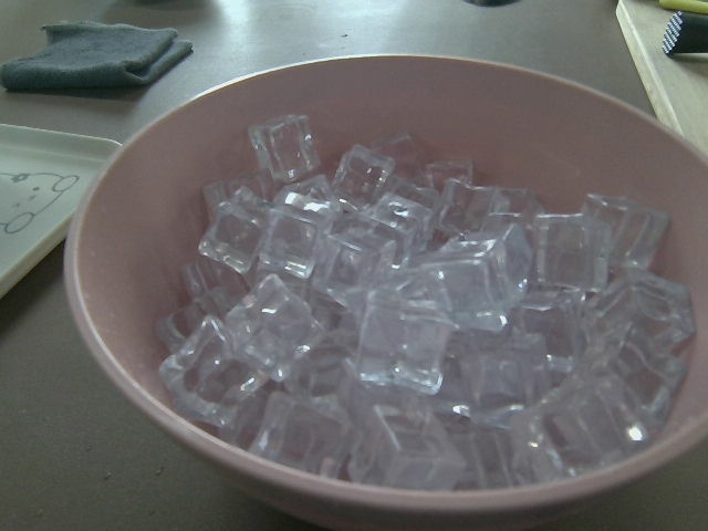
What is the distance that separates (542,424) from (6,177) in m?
0.36

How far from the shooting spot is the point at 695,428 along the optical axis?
0.10 m

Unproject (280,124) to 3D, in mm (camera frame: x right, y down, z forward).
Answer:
(-33, -63, 226)

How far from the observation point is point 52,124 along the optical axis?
39.2 centimetres

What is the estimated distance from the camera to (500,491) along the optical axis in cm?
9.4

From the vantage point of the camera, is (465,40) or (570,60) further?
(465,40)

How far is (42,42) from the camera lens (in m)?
0.52

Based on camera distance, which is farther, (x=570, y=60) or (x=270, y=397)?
(x=570, y=60)

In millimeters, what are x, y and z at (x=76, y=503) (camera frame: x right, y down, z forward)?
(-101, 85, 186)

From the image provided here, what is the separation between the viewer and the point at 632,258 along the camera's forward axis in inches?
7.24

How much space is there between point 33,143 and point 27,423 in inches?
9.21

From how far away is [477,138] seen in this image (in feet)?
0.77

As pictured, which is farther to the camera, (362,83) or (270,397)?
(362,83)

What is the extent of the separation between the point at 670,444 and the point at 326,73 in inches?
7.51

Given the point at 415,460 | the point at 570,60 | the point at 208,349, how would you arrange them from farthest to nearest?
the point at 570,60 → the point at 208,349 → the point at 415,460

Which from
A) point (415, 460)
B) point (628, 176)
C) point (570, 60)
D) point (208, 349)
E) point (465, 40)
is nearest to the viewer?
point (415, 460)

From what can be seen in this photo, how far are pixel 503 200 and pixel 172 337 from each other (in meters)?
0.14

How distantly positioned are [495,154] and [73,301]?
18.1cm

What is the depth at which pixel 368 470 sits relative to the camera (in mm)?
139

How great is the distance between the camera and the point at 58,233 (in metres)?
0.29

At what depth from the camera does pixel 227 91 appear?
0.695 feet

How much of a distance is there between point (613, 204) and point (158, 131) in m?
0.17

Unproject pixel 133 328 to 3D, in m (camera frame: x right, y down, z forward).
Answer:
(-0.070, 0.019, 0.164)
